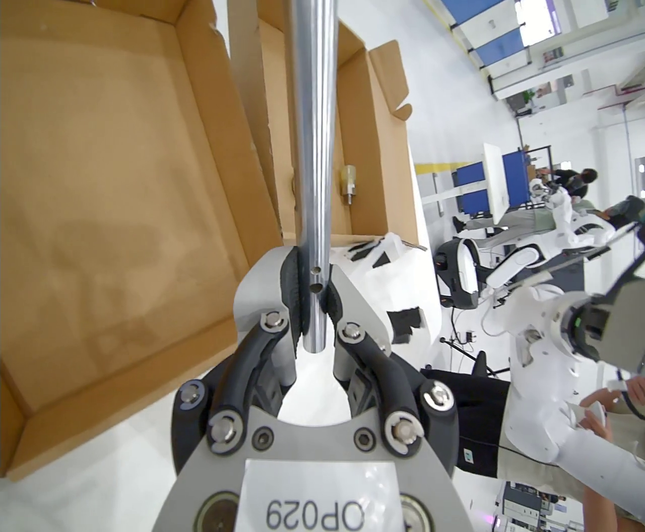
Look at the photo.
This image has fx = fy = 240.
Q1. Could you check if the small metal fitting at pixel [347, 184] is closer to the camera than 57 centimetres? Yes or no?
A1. yes

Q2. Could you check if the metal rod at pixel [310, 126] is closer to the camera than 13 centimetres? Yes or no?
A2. yes

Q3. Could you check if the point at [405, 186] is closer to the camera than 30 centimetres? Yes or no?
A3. no

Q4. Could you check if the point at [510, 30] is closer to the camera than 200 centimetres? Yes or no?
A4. no

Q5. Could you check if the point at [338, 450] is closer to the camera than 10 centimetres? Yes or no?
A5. yes

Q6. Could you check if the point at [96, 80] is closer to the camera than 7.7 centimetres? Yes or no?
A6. no

